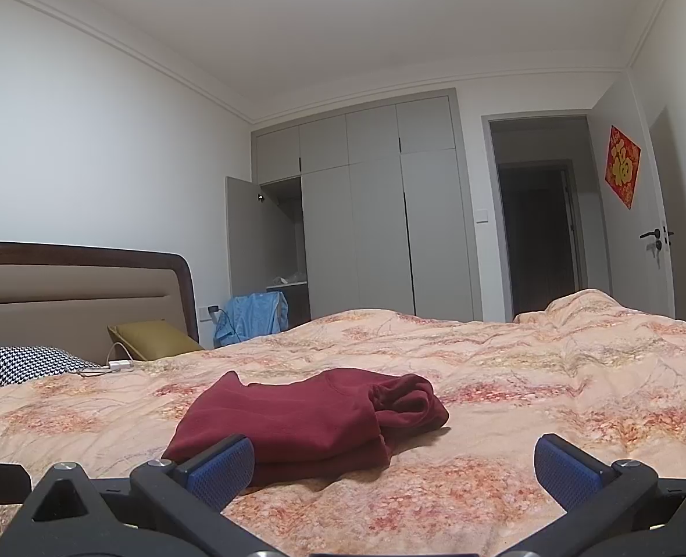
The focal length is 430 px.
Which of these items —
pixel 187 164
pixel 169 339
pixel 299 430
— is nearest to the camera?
pixel 299 430

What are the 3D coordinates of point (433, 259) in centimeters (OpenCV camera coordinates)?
(66.5, -14.2, 316.3)

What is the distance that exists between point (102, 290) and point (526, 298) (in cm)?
396.1

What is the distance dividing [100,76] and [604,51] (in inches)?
139.99

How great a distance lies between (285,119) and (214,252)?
1.384 metres

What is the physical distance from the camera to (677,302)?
2277mm

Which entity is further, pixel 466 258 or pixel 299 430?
pixel 466 258

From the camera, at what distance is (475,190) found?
10.149ft

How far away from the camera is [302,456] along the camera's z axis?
13.03 inches

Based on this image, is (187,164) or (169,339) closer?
(169,339)

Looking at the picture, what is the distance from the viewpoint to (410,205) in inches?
127.63

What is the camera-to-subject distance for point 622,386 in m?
0.441

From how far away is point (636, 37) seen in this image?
2230 mm

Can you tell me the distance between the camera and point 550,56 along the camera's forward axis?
283.2 cm

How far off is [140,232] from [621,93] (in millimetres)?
3073

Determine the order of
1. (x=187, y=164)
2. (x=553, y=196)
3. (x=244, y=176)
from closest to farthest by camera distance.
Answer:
(x=187, y=164) → (x=244, y=176) → (x=553, y=196)

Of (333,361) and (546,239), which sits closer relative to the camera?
(333,361)

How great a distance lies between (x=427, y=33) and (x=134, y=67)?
6.591ft

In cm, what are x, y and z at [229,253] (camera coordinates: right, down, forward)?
(-87.9, -20.4, 329.6)

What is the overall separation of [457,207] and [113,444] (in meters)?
3.009

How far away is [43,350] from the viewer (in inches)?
49.20

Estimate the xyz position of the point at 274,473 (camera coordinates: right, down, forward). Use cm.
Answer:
(-6.0, 15.9, 33.1)

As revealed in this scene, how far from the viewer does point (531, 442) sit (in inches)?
13.02
